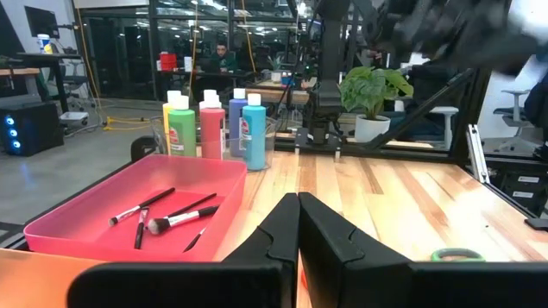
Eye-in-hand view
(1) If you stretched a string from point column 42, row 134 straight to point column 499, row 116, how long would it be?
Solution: Approximately 5.5 m.
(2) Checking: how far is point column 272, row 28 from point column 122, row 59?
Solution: About 2.5 m, straight-line.
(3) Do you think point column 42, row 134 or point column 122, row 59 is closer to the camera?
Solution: Point column 42, row 134 is closest.
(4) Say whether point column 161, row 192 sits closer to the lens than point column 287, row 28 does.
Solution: Yes.
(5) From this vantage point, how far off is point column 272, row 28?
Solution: About 4.3 m.
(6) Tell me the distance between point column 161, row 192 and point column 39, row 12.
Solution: Around 4.2 m.
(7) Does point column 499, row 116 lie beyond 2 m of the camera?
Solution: Yes.
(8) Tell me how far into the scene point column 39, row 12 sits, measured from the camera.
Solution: About 3.3 m from the camera.
